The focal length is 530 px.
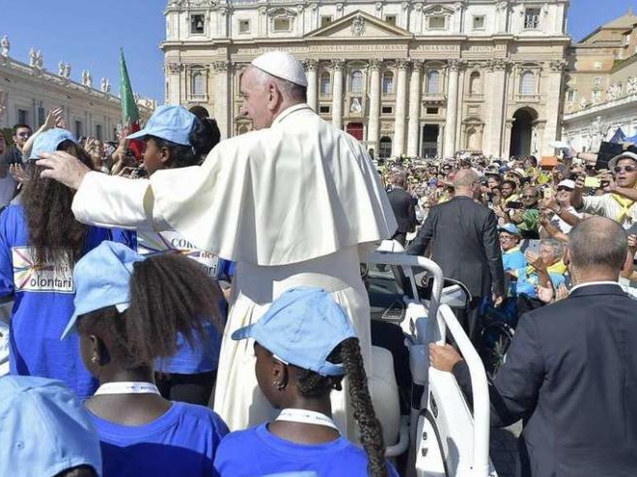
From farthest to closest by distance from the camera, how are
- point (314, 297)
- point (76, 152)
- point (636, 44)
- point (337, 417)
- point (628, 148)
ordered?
1. point (636, 44)
2. point (628, 148)
3. point (76, 152)
4. point (337, 417)
5. point (314, 297)

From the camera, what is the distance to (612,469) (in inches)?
77.1

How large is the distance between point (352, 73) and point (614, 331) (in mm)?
57765

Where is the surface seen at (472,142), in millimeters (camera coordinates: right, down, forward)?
(16218, -10178, 55995)

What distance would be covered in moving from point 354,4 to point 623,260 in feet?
200

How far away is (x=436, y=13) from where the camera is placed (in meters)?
55.9

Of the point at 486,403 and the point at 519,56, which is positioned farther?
the point at 519,56

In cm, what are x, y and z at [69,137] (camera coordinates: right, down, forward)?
(-107, -43, 224)

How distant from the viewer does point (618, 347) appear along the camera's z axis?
1.95 metres

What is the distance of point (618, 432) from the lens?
1.96 m

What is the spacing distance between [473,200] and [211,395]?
3.51 meters

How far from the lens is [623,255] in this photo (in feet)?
6.87

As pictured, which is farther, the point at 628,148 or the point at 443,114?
the point at 443,114

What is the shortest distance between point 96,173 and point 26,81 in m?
45.2

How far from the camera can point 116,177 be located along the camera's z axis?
5.94 ft

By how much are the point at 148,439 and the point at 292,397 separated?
39 centimetres

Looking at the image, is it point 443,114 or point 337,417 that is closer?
point 337,417

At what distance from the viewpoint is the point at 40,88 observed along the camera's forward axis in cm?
4177

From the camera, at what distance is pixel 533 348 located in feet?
6.69

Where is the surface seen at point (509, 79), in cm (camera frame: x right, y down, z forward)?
(1957, -1636, 5461)

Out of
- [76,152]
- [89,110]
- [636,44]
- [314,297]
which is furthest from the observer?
[636,44]

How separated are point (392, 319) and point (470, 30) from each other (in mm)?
58312

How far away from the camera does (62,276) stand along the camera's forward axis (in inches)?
82.7
